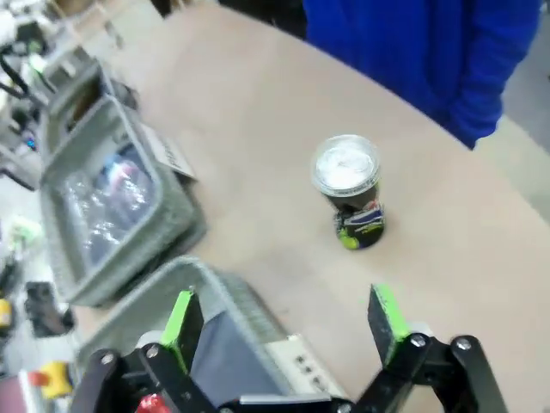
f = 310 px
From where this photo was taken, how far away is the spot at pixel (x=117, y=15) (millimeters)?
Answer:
The spot at pixel (x=117, y=15) sits about 1548 mm away.
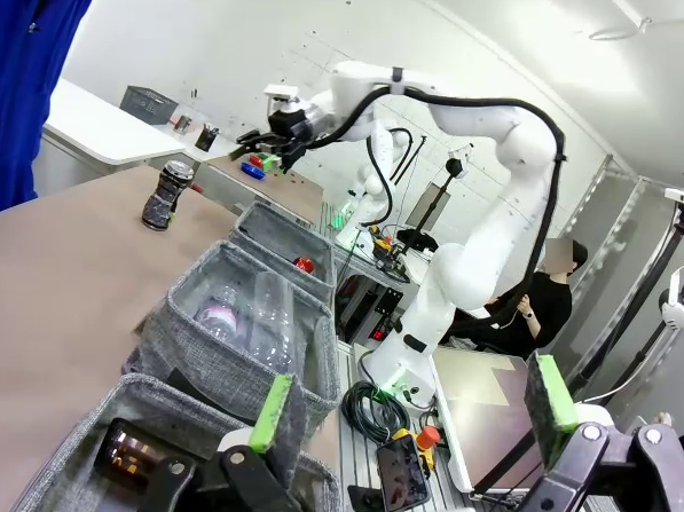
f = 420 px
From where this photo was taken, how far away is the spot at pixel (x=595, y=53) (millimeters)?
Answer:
The spot at pixel (x=595, y=53) sits about 1961 mm away.
